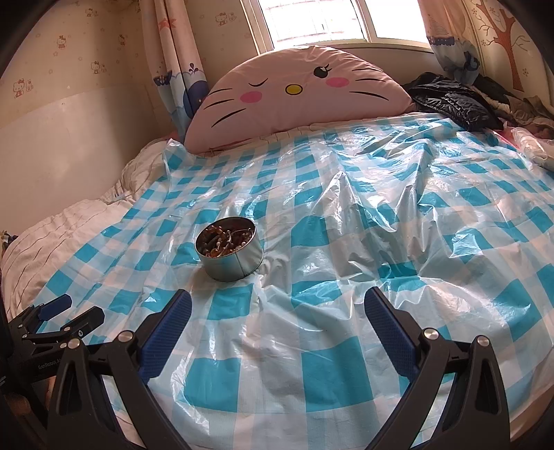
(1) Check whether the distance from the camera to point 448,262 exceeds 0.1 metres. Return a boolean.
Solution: true
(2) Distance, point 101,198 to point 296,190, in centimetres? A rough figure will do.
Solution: 82 centimetres
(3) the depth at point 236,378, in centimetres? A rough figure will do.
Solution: Roughly 16 centimetres.
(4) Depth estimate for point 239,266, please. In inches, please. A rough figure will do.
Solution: Maybe 11 inches.
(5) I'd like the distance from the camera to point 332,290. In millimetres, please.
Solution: That's 223 millimetres.
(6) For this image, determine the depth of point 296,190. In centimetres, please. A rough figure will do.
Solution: Approximately 43 centimetres.
